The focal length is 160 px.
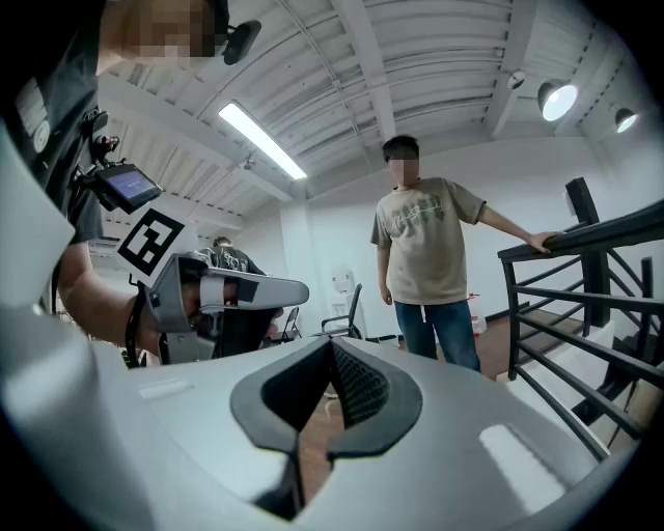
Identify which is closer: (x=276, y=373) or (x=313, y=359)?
(x=276, y=373)

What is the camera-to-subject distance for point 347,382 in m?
0.083

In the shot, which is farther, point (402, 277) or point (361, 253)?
point (361, 253)

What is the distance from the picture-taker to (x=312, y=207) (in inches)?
94.27

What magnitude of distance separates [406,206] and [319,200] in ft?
6.407

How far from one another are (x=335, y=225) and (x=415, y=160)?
166.9 centimetres

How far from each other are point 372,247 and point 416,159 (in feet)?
4.642

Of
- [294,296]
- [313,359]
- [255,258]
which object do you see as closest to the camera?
[313,359]

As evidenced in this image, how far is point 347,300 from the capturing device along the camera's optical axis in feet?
6.419

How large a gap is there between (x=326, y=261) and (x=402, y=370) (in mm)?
2198

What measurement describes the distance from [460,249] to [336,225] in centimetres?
179.6

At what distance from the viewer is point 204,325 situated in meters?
0.110

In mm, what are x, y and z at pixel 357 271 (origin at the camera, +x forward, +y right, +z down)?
(2046, 325, 113)

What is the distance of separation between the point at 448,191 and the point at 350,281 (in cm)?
163.7

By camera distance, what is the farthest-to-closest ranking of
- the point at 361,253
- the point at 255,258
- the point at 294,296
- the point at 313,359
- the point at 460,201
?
the point at 255,258
the point at 361,253
the point at 460,201
the point at 294,296
the point at 313,359

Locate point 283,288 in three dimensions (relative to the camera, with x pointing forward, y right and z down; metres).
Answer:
(0.128, -0.041, 0.022)

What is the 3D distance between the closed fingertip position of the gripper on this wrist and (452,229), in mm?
681

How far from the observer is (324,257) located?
227.3cm

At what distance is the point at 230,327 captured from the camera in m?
0.118

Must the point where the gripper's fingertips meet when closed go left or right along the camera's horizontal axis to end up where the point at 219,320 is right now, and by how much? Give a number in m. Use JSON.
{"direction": "left", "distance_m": 0.090}

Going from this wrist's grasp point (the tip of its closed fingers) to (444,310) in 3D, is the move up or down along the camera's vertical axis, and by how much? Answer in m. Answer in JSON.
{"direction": "down", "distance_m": 0.147}

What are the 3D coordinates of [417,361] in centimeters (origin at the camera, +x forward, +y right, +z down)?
(6.8, 4.4, 5.1)

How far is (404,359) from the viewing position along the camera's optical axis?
0.235 feet

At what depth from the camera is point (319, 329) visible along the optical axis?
207.8 centimetres

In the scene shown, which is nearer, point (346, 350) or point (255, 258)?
point (346, 350)

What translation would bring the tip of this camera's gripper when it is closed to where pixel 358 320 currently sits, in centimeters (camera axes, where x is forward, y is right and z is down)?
(180.3, 33.4, 69.0)

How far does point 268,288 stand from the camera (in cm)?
12.2
